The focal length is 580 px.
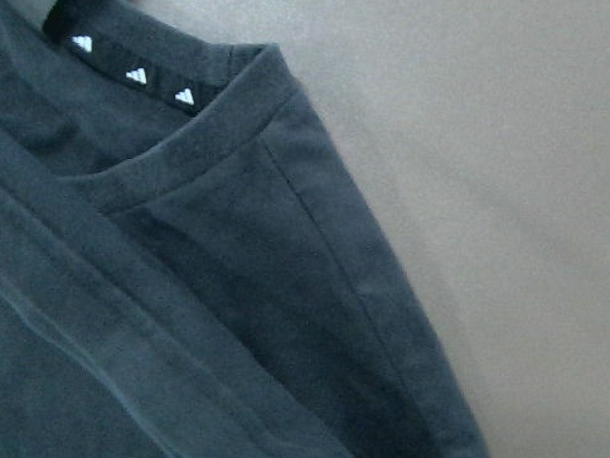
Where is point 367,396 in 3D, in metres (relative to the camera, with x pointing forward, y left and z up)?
(0.170, -0.018, -0.049)

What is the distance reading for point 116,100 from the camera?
196mm

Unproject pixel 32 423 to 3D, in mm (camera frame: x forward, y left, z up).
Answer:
(189, 87, -62)

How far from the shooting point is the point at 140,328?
0.572 feet

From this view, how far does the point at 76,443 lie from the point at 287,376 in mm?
71

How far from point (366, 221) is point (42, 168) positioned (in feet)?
0.348

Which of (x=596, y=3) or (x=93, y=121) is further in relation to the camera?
(x=93, y=121)

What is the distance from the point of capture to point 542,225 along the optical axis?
0.558 feet

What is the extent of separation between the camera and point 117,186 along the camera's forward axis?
0.620ft

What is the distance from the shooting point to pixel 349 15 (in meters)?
0.189

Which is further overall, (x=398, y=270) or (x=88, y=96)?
(x=88, y=96)

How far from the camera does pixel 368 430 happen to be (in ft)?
0.554

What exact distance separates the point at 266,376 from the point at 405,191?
0.229 ft

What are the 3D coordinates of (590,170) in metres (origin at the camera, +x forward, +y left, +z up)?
(0.169, -0.085, 0.017)

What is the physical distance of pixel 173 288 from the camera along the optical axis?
181 mm

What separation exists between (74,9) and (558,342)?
0.186 meters

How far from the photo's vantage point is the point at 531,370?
16.6cm

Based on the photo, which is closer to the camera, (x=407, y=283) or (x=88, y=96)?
(x=407, y=283)

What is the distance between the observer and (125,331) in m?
0.175

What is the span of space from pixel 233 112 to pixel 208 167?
0.060ft

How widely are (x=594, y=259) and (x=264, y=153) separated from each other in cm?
10.3
